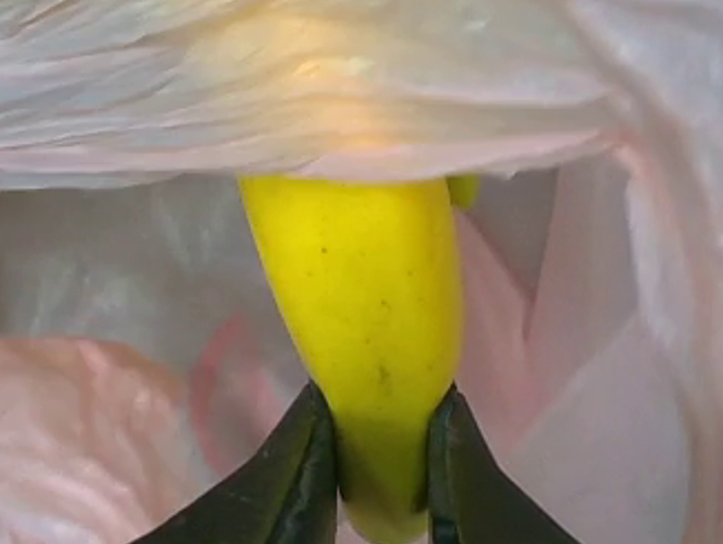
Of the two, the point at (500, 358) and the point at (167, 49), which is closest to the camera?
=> the point at (167, 49)
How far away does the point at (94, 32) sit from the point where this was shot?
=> 10.1cm
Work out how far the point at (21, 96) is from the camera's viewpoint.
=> 10.2cm
